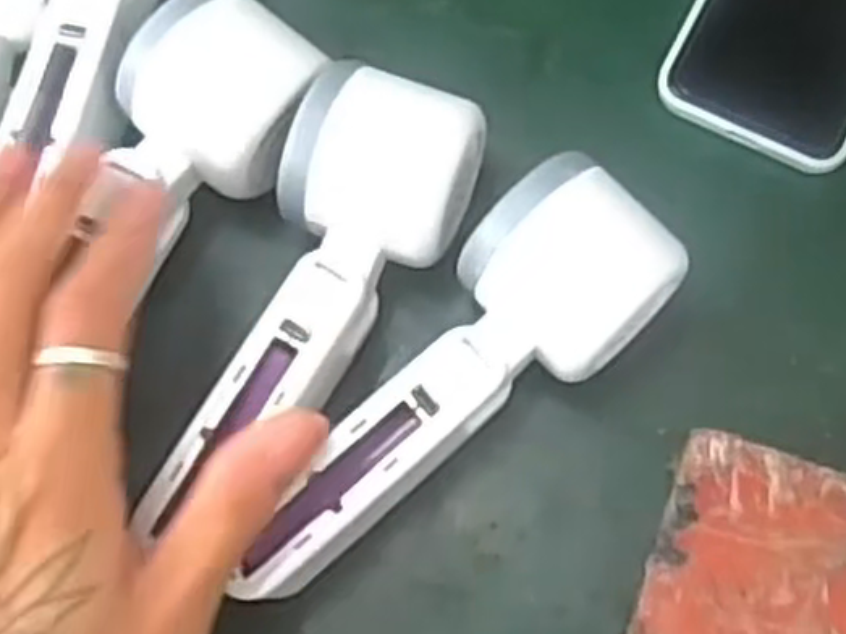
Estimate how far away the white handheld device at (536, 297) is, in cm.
35.5
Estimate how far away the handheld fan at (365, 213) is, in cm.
36.0
